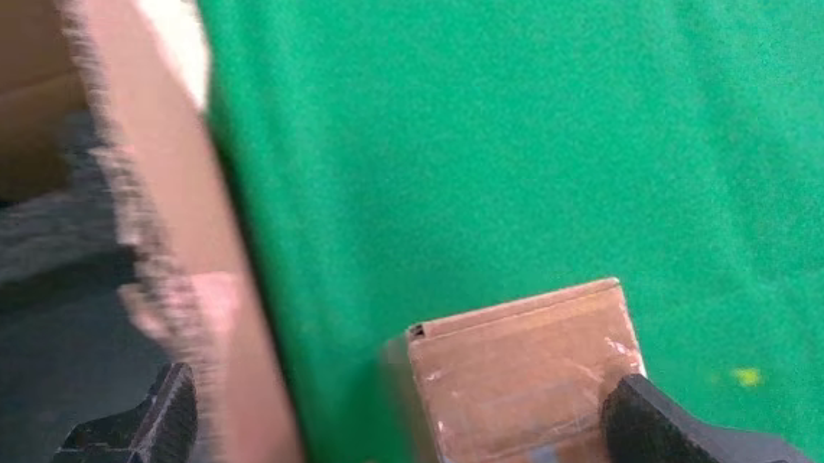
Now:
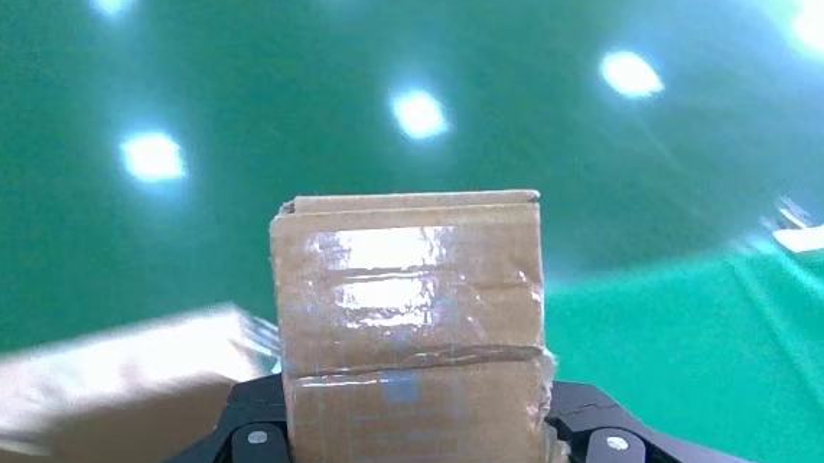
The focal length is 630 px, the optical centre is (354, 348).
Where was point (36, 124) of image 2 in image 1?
out of view
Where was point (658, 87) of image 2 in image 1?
out of view
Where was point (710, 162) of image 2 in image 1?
out of view
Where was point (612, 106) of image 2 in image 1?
out of view
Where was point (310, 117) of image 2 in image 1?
out of view
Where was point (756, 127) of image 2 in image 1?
out of view
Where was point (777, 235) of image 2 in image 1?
out of view
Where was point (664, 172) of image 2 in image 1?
out of view
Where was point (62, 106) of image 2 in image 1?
out of view
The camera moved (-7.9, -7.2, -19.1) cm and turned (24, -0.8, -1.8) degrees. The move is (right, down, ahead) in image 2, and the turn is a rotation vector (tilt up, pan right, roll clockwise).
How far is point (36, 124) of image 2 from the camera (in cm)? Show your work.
Same point in image 1: out of view, so can't triangulate
Estimated depth ≈ 68.2 cm
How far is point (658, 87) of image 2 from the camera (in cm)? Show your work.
Same point in image 1: out of view, so can't triangulate
Estimated depth ≈ 73.9 cm
